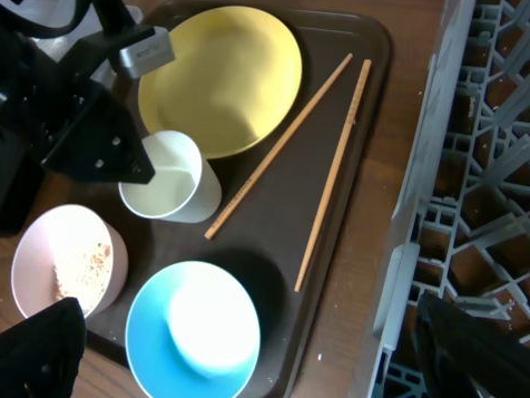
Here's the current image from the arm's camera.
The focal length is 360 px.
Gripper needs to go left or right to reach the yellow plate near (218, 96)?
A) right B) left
B) left
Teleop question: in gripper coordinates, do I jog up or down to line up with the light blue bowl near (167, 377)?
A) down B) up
A) down
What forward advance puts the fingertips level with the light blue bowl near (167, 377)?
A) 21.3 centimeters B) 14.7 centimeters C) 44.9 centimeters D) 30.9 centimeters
B) 14.7 centimeters
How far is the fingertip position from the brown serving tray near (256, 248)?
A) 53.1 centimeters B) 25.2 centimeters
B) 25.2 centimeters
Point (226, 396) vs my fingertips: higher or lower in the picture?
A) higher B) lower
B) lower
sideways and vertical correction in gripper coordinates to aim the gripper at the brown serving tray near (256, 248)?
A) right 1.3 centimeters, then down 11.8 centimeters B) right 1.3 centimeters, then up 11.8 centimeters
A) right 1.3 centimeters, then down 11.8 centimeters
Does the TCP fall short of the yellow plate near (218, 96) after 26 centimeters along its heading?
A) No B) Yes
B) Yes
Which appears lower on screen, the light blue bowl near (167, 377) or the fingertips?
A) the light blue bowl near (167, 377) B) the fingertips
A) the light blue bowl near (167, 377)
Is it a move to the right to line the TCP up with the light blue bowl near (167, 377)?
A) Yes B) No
B) No
